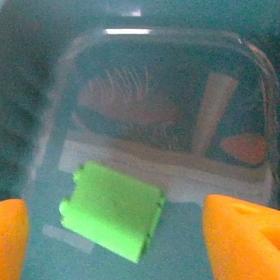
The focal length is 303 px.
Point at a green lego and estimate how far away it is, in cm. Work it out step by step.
Position in the image: (110, 209)
Edge pixels: (95, 244), (128, 175)
Span in pixels = √((128 − 95)² + (244 − 175)²) = 76 px
Physical span ≈ 3.3 cm
Distance = focal length × physical span ÷ span in pixels = 303 × 3.3 ÷ 76 = 13.2 cm
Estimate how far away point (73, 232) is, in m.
0.164
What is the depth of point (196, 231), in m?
0.153
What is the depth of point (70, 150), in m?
0.181
